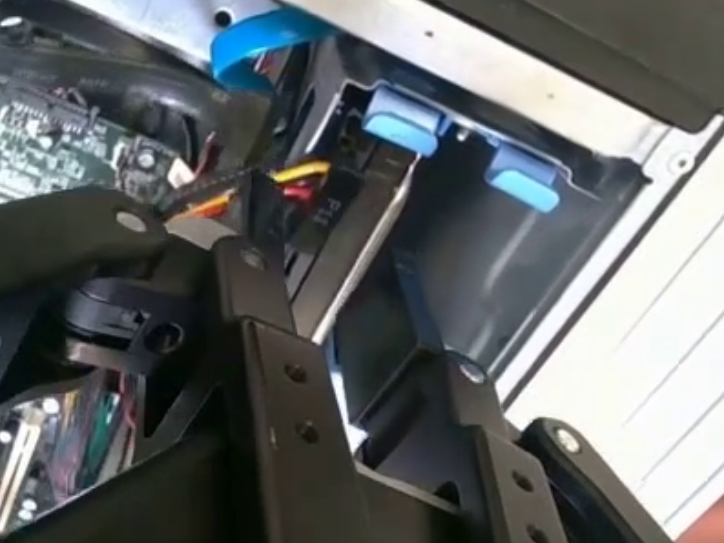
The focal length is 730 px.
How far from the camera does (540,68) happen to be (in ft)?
0.468

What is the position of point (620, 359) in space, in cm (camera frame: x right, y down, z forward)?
(13.9, 4.8, 40.4)

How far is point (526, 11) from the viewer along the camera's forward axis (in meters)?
0.137

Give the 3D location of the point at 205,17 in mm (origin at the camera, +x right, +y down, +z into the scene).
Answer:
(-44, -71, 198)

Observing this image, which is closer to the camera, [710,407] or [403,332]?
[403,332]

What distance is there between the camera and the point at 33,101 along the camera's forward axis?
283 mm

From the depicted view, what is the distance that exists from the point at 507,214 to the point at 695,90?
0.079m

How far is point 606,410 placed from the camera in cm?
42.3

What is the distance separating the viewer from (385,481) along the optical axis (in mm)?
93

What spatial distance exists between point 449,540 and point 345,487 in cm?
1.9

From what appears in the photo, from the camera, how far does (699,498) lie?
0.474m

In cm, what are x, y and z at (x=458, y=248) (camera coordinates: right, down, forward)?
(3.1, -0.7, 23.9)

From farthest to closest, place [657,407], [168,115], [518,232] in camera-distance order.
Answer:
1. [657,407]
2. [168,115]
3. [518,232]

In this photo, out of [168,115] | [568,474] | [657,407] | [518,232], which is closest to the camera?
[568,474]

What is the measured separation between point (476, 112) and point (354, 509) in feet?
0.353

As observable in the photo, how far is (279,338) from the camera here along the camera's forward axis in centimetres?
9.8

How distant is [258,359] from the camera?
0.298 ft

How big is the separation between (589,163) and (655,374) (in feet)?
0.906

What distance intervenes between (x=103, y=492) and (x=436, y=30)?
0.103 metres

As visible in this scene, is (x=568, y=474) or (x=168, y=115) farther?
(x=168, y=115)

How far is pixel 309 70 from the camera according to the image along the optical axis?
18.2 centimetres

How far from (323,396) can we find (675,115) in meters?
0.101

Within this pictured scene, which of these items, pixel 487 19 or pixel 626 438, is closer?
pixel 487 19
